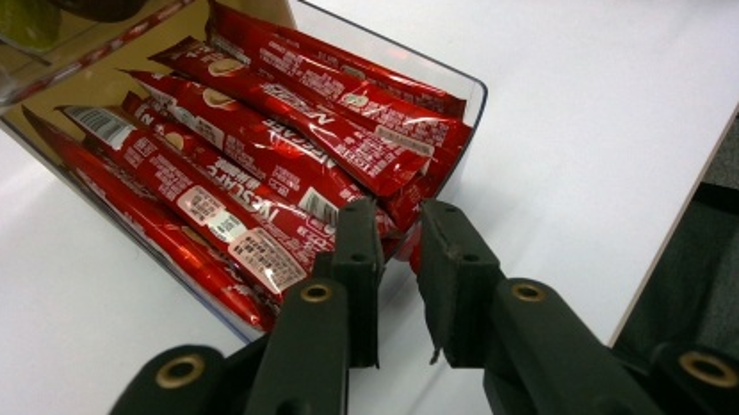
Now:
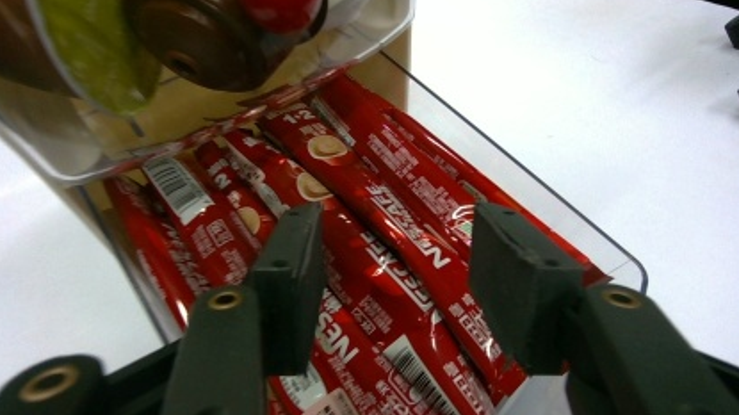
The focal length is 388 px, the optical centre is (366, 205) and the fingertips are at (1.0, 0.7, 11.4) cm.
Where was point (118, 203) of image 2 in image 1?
[49, 140]
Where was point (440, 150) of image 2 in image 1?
[322, 48]
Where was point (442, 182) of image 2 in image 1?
[326, 70]
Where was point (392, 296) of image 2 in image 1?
[294, 159]
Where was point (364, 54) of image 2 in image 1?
out of view
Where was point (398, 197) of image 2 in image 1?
[291, 90]
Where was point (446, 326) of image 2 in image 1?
[339, 167]
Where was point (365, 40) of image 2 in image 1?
out of view
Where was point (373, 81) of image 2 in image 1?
[261, 11]
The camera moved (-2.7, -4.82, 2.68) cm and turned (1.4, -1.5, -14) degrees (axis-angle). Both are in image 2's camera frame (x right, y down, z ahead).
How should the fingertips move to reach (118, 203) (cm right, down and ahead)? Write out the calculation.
In image 1: (49, 140)
Lens distortion: small
With the camera's turn undone = (49, 140) rotated by (-1.4, 1.5, 14) degrees = (90, 79)
Disparity in y = 79 - 203 = -124 px
Pixels from centre = 79 - 205 = -126 px
Depth = (focal length * move down - pixels from centre * move ahead) / disparity = (388 * (-4.82) - (-126) * 2.68) / (-124) = (-1870.16 - (-337.68)) / (-124) = -1532.48 / (-124) = 12.4 cm
Right of the camera: about -8.1 cm
Down from the camera: about 0.0 cm
Offset = (right, down, depth) - fingertips = (-8.1, 0.0, 12.4) - (1.0, 0.7, 11.4) = (-9.1, -0.7, 1.0) cm
Between the fingers? no
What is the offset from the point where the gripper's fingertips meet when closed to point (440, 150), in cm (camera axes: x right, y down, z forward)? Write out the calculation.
In image 1: (322, 48)
Lens distortion: small
With the camera's turn undone = (322, 48) rotated by (-1.4, 1.5, 14) degrees = (370, 54)
Disparity in y = 54 - 150 = -96 px
Pixels from centre = 54 - 205 = -151 px
Depth = (focal length * move down - pixels from centre * move ahead) / disparity = (388 * (-4.82) - (-151) * 2.68) / (-96) = (-1870.16 - (-404.68)) / (-96) = -1465.48 / (-96) = 15.3 cm
Right of the camera = (x - centre x) * depth / focal length = (440 - 366) * 15.3 / 388 = 2.9 cm
Down from the camera = (y - centre y) * depth / focal length = (150 - 205) * 15.3 / 388 = -2.2 cm
Offset = (right, down, depth) - fingertips = (2.9, -2.2, 15.3) - (1.0, 0.7, 11.4) = (1.9, -2.9, 3.9) cm
Between the fingers? no
